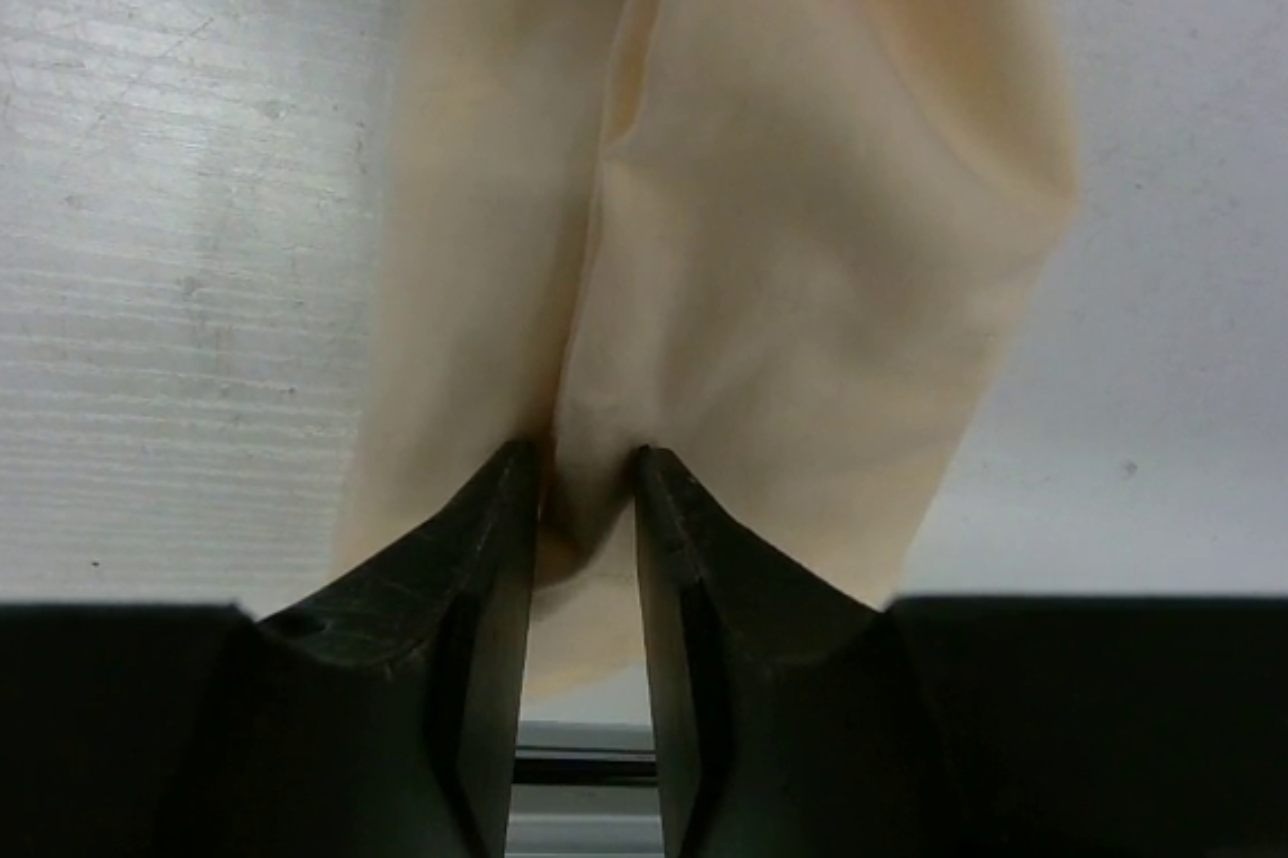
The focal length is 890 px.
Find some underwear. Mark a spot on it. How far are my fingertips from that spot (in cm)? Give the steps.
Where the fingertips would meet: pixel (570, 451), depth: about 14.9 cm
Underwear: pixel (773, 140), depth: about 13.7 cm
Forward = object depth - fingertip depth = 13.7 - 14.9 = -1.2 cm
Right of the fingertips: about 3.2 cm
Down from the fingertips: about -4.9 cm
Straight-line distance = sqrt(forward^2 + right^2 + down^2) = sqrt((-1.2)^2 + 3.2^2 + (-4.9)^2) = 6.0 cm
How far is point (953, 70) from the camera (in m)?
0.14
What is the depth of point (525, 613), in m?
0.13
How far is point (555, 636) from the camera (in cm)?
17.9
